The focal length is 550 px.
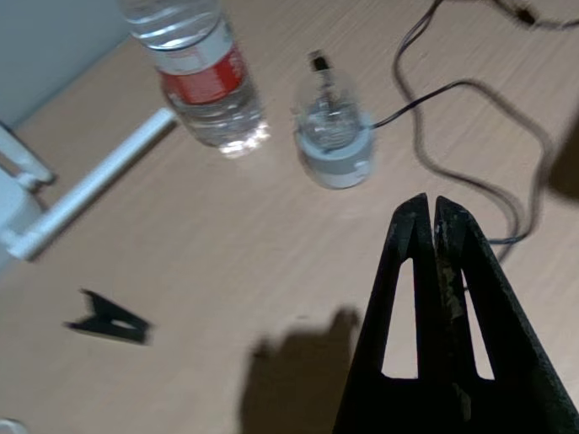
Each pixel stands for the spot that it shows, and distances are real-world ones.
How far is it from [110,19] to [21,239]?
24.1 cm

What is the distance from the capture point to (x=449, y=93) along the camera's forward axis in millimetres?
500

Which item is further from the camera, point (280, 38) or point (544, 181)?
point (280, 38)

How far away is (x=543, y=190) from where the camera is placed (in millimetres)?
422

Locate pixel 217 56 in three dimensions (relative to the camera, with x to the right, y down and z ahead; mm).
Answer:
(-52, -121, 436)

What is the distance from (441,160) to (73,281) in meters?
0.320

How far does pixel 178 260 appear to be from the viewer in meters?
0.466

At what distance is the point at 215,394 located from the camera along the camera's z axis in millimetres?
399

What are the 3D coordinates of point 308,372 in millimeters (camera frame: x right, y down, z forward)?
(14, 111, 391)

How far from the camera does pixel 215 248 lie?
18.31 inches

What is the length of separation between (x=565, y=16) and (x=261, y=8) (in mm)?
322

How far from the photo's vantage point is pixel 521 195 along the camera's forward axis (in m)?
0.424

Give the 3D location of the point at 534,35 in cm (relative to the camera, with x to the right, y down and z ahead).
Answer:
(24.2, -18.1, 51.7)

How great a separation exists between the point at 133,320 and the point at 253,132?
0.190 meters

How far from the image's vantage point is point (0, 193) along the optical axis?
514 mm

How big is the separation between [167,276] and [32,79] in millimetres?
255

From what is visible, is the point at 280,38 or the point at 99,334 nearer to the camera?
the point at 99,334

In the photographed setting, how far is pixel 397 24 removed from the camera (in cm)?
56.4

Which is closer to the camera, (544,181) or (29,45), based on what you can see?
(544,181)

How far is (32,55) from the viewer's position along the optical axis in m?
0.559

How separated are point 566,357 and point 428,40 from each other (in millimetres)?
339
